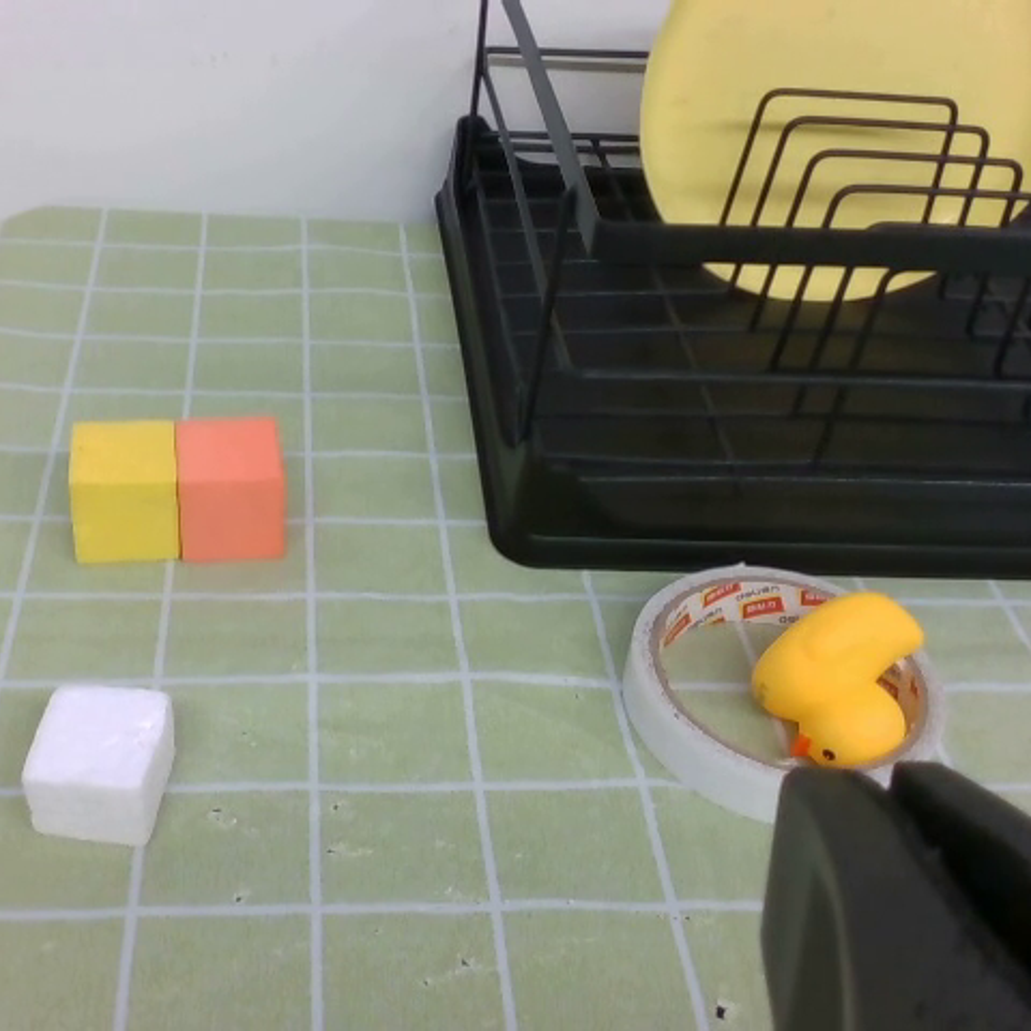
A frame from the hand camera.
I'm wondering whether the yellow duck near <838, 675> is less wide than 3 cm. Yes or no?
No
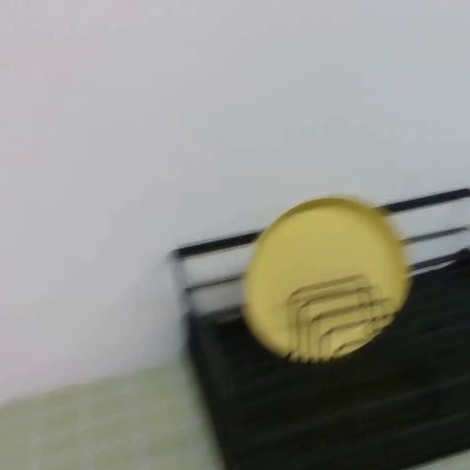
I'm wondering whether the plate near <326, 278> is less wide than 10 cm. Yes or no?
No
